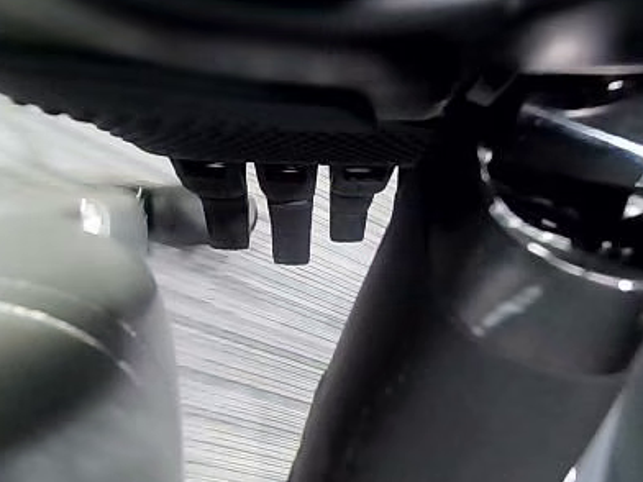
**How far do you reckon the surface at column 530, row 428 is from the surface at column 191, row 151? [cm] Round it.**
7 centimeters.

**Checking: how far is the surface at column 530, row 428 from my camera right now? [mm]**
66 millimeters.

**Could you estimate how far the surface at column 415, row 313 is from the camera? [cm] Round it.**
7 centimeters.

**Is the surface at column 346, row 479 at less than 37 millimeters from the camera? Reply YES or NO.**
NO.

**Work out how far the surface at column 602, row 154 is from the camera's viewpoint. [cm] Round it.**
6 centimeters.

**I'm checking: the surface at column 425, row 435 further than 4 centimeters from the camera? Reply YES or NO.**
YES.

